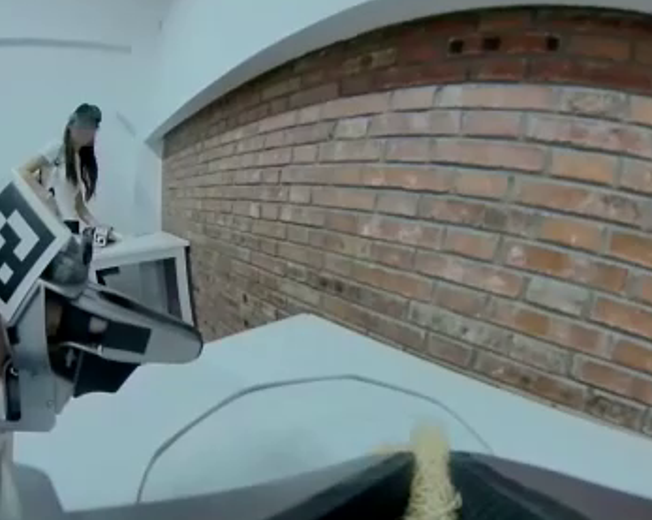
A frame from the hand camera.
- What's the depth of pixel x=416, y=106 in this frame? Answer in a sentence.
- The camera is 575 mm from pixel x=416, y=106.
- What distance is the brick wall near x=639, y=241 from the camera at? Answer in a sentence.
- I'd say 265 mm.
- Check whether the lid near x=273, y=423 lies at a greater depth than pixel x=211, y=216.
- No
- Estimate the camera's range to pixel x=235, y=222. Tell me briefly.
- 1218 mm from the camera.
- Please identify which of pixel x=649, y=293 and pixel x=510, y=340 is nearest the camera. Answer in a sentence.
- Pretty sure it's pixel x=649, y=293.
